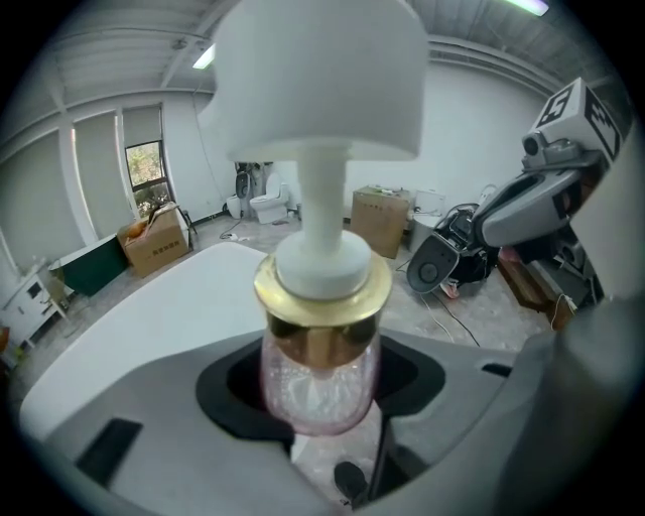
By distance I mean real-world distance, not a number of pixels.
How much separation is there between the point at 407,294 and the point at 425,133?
6.753ft

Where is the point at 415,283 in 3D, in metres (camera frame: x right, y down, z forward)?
(0.766, 0.247, 1.125)

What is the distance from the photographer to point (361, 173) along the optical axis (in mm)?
2150

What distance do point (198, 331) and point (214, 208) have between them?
3551mm

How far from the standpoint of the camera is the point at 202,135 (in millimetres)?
2214

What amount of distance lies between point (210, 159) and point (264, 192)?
1.578 metres

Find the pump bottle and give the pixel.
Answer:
(320,379)

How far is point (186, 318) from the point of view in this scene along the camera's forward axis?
47.8cm

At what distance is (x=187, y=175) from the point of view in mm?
2320

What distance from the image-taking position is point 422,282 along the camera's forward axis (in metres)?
1.089

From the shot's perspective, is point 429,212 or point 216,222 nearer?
point 429,212

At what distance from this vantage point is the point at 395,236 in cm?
153.0

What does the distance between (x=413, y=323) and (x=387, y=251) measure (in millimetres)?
875

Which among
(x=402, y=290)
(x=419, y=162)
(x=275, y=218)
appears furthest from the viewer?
(x=275, y=218)

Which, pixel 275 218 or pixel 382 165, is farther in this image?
pixel 275 218

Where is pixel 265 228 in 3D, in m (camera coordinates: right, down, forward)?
(-0.958, -0.431, 2.466)

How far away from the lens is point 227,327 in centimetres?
52.1

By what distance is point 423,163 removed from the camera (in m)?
1.665
